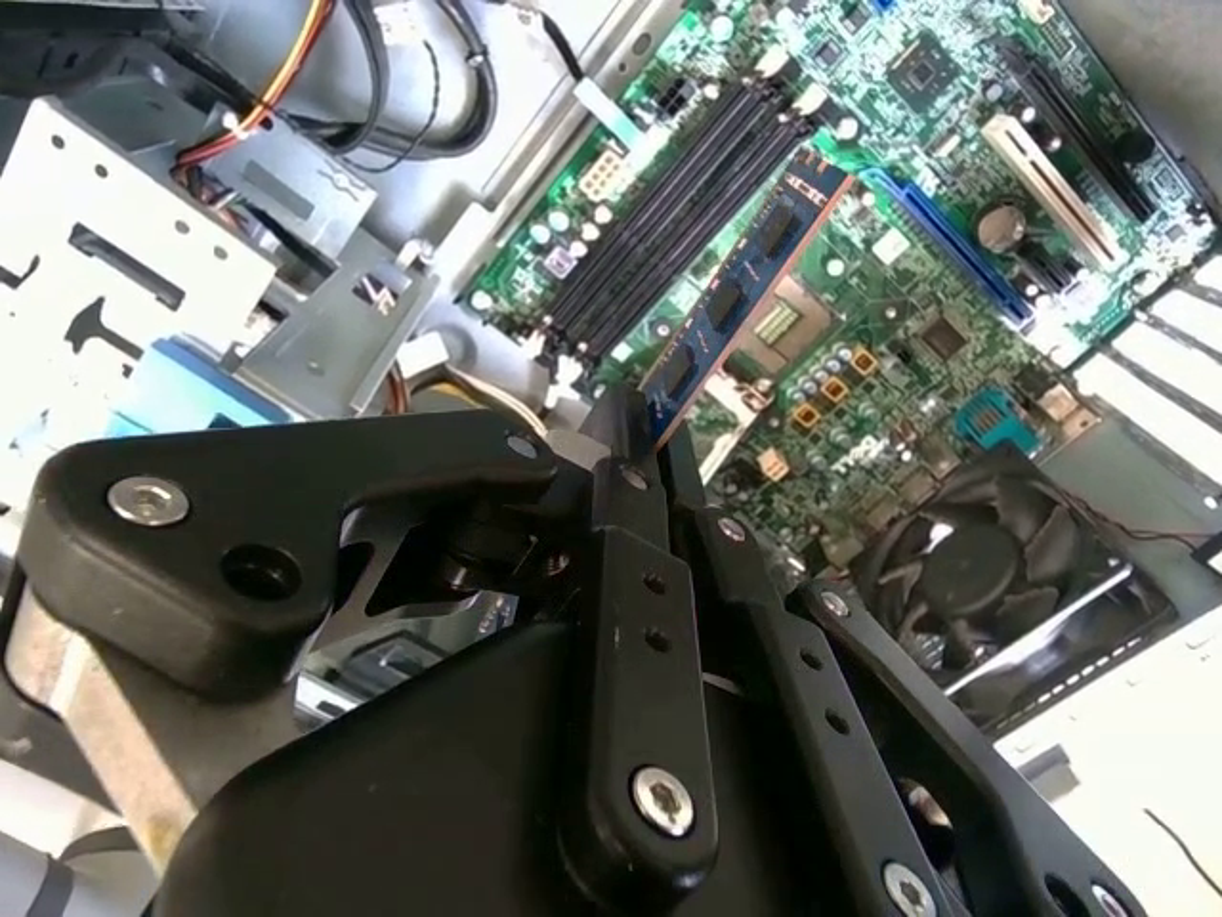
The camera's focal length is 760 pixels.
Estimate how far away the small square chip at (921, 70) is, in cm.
31.8
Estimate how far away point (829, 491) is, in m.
0.400
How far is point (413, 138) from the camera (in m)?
0.317
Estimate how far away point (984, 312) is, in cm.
35.1
